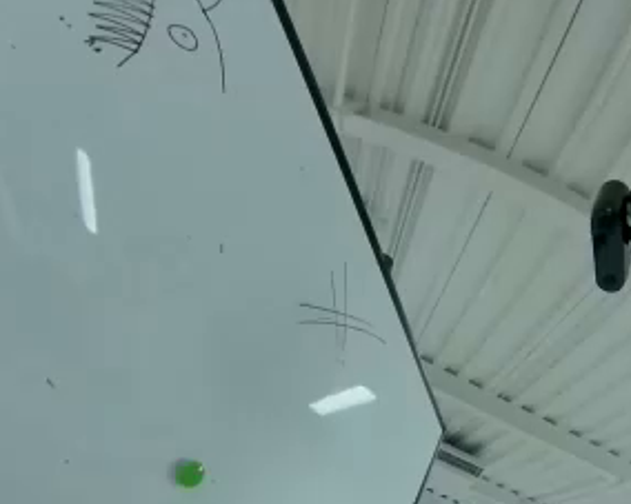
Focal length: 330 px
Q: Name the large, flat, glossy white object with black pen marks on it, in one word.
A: Whiteboard
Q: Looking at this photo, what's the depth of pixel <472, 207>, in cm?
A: Seen from the camera, pixel <472, 207> lies at a depth of 171.2 cm.
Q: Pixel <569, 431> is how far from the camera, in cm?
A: From where the picture was taken, pixel <569, 431> is about 202.0 cm away.
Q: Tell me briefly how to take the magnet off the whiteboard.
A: Grip its sides and pull gently.
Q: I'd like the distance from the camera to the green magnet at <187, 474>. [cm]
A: The green magnet at <187, 474> is at a depth of 30.8 cm.
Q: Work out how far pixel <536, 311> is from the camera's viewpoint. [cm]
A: Looking through the camera, pixel <536, 311> is about 176.4 cm away.
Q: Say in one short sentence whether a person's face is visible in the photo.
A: No, there is no face visible.
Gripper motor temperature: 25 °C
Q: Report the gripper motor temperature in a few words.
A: 25 °C
